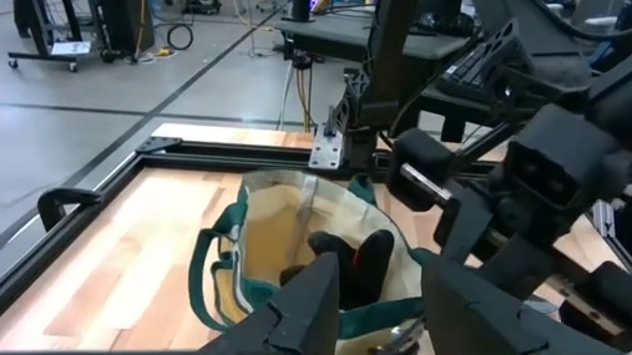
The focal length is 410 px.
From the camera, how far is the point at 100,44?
402.6cm

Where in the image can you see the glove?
(348, 260)

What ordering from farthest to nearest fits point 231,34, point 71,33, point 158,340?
point 231,34 > point 71,33 > point 158,340

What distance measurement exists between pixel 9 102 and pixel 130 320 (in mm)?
3454

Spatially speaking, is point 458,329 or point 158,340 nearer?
point 458,329

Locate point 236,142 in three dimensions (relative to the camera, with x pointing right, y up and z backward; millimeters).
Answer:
(-149, 65, -783)

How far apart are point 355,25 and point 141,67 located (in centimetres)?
341.2

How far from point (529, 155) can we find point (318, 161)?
0.48 metres

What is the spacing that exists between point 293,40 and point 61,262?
0.79 m

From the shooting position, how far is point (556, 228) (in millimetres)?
229

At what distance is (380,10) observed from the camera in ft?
1.68

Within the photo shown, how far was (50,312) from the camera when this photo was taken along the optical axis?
43.1 centimetres

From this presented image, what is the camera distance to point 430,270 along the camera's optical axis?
9.4 centimetres

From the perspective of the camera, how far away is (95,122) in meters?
2.88

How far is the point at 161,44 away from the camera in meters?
4.50

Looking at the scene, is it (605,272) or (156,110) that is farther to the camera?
(156,110)

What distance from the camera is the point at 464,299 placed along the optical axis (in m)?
0.07

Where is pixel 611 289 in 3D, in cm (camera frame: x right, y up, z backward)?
(16.3, -6.2, -20.7)
